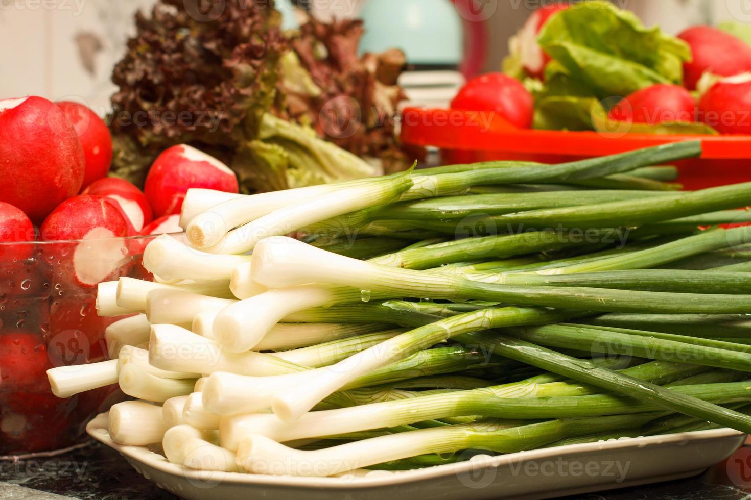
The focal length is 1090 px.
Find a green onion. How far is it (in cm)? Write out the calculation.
Pixel: (417, 444)
Endpoints: (239, 461), (654, 417)
Size in the image = sqrt((654 - 239)**2 + (461 - 417)**2) = 417 px
Actual size ~ 15.0 cm
Depth = focal length * actual size / size in the image = 1090 * 15.0 / 417 = 39.2 cm
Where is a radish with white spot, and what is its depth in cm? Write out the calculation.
Pixel: (92, 238)
Endpoints: (73, 197), (103, 280)
Size in the image = sqrt((103 - 73)**2 + (280 - 197)**2) = 88 px
Actual size ~ 3.7 cm
Depth = focal length * actual size / size in the image = 1090 * 3.7 / 88 = 45.8 cm
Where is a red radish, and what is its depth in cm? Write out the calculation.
Pixel: (185, 177)
Endpoints: (143, 189), (228, 167)
Size in the image = sqrt((228 - 143)**2 + (189 - 167)**2) = 88 px
Actual size ~ 4.3 cm
Depth = focal length * actual size / size in the image = 1090 * 4.3 / 88 = 53.3 cm
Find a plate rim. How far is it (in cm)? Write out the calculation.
Pixel: (396, 475)
Endpoints: (90, 434), (744, 434)
Size in the image = 744 - 90 = 654 px
Actual size ~ 23.4 cm
Depth = focal length * actual size / size in the image = 1090 * 23.4 / 654 = 39.0 cm
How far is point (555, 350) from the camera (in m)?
0.425
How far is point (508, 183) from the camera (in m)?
0.466
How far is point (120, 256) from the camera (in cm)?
44.4
